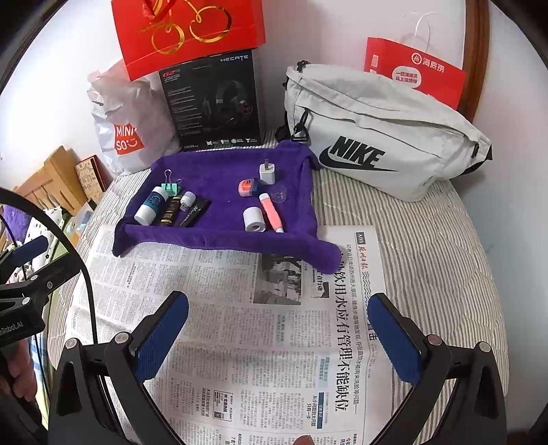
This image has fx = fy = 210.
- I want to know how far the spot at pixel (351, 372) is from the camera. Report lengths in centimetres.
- 19.4 cm.
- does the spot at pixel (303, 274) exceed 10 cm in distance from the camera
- Yes.
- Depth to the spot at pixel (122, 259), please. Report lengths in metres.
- 0.302 m.
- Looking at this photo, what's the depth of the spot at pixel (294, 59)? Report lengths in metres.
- 0.367 m.
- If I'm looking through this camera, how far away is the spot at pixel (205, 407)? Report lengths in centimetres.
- 17.4 cm.
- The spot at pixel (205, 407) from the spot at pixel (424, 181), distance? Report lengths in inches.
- 18.1 in.
